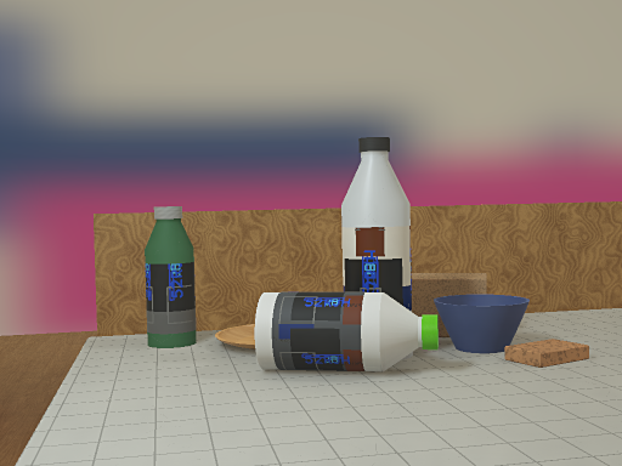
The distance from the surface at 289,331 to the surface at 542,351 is 9 inches.
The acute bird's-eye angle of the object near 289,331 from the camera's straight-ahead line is 79 degrees.
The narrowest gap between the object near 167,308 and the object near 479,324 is 10 inches.
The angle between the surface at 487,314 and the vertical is 22 degrees.
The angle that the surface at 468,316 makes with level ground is 68 degrees.
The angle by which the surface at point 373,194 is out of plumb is 26 degrees.
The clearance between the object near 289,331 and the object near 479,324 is 2 inches.
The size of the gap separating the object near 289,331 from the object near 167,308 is 5 inches.
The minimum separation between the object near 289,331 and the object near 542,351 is 3 inches.
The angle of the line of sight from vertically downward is 88 degrees.
